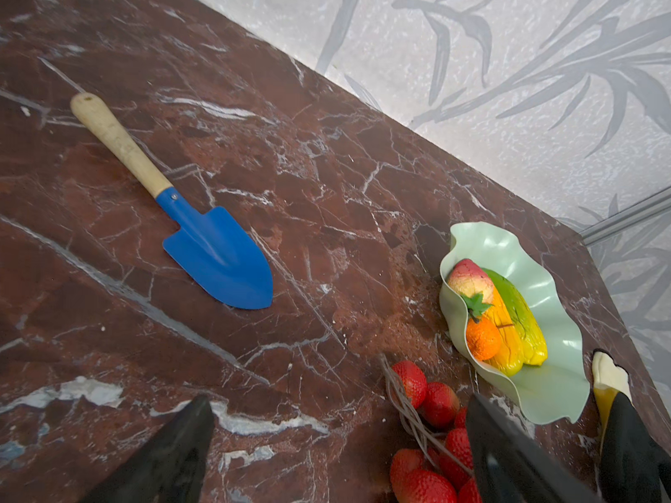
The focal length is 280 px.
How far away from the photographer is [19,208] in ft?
0.647

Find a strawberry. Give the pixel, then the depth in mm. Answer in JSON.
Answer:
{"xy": [471, 279], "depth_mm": 302}

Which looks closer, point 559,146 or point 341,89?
point 341,89

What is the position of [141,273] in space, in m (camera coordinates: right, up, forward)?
(-0.147, -0.016, 0.215)

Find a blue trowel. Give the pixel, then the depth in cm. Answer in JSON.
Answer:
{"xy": [217, 261], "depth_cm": 24.1}

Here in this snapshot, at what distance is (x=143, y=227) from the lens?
230 millimetres

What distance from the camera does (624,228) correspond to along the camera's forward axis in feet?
2.336

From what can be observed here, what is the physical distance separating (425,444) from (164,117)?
0.364m

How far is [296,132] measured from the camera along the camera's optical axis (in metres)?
0.376

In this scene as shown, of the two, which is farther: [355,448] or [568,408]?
[568,408]

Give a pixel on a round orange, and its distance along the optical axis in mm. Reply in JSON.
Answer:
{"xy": [483, 338], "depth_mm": 300}

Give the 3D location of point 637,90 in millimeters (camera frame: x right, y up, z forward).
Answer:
(538, 268, 494)

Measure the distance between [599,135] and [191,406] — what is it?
795 mm

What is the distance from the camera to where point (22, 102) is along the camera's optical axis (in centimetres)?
22.9

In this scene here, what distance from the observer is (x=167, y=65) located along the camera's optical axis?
0.319 metres

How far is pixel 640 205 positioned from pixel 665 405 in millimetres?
421

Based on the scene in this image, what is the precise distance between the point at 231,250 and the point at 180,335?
0.246 ft

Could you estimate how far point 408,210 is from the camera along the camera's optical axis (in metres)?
0.418

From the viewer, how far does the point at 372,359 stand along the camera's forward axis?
277 millimetres

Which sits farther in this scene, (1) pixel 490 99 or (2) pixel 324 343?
(1) pixel 490 99
